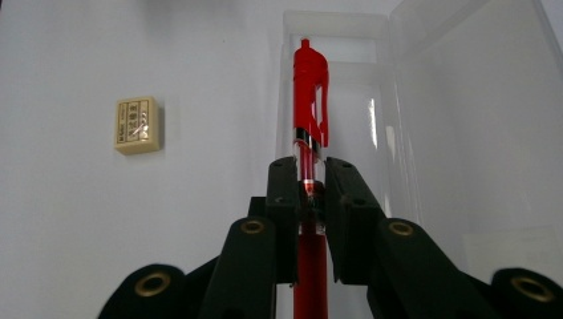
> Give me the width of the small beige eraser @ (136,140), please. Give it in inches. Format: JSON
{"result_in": 0.9}
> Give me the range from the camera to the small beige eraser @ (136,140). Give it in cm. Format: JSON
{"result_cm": 16.7}
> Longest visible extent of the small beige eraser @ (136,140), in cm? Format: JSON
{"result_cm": 3.4}
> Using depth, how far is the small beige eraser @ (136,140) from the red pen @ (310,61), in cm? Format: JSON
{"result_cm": 11.2}
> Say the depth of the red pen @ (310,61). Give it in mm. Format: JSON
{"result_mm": 118}
